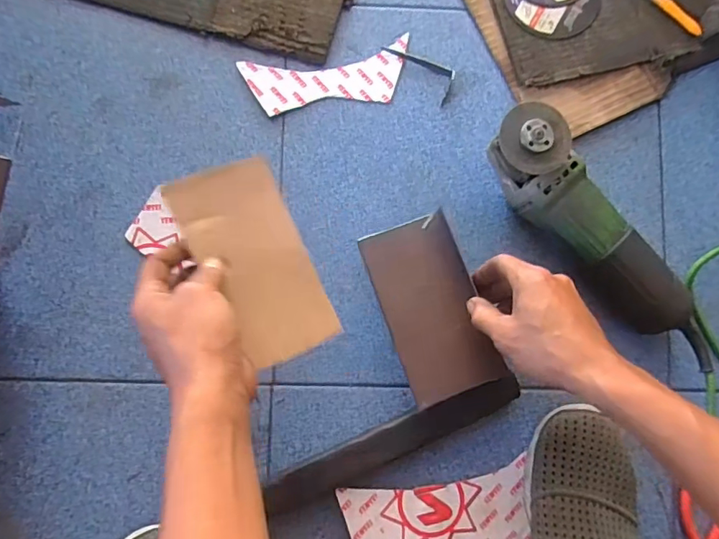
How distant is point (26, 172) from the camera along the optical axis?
49.9cm

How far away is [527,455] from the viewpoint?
48.8cm

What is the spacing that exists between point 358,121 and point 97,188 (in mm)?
273

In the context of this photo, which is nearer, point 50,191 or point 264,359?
point 264,359

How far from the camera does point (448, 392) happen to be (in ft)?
1.448

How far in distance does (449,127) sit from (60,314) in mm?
436

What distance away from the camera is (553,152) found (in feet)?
1.438

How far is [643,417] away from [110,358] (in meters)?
0.457

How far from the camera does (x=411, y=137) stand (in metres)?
0.520

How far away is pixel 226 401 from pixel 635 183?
1.535 ft

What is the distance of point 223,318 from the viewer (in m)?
0.328

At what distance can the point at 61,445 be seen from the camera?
0.478 metres

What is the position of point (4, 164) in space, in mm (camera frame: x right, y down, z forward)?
(-294, -87, 412)

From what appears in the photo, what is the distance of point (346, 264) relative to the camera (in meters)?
0.503

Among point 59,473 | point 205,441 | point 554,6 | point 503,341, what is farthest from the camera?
point 554,6

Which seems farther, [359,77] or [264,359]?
[359,77]

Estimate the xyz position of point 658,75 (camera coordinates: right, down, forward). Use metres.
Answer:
(0.319, -0.206, 0.529)

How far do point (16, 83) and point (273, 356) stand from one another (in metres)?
0.398

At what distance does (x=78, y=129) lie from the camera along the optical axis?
19.85 inches

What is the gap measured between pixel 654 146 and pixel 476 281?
0.267 m

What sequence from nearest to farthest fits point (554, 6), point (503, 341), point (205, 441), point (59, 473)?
point (205, 441) → point (503, 341) → point (59, 473) → point (554, 6)

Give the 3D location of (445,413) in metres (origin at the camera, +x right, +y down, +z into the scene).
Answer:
(0.078, 0.131, 0.453)

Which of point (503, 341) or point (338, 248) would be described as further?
point (338, 248)
